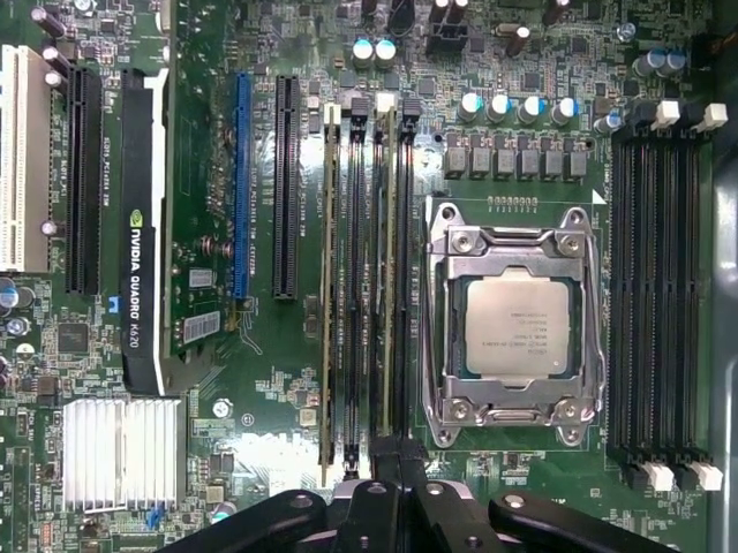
**Question:** To push the graphics card near column 143, row 230 toward the processor socket, should I put my hand on the left or right side of the graphics card near column 143, row 230, as seen from the camera?
**Answer:** Left

**Question:** Knock the graphics card near column 143, row 230 into the processor socket: which way does the processor socket go on camera, left or right?
**Answer:** Right

**Question:** Which is safer from a crop that removes the top part of the photo, the processor socket or the graphics card near column 143, row 230?
**Answer:** The processor socket

**Question:** Under the rule 'ignore the processor socket unless it is the nearer of it and the graphics card near column 143, row 230 to the lens', is the processor socket ignored?
**Answer:** Yes

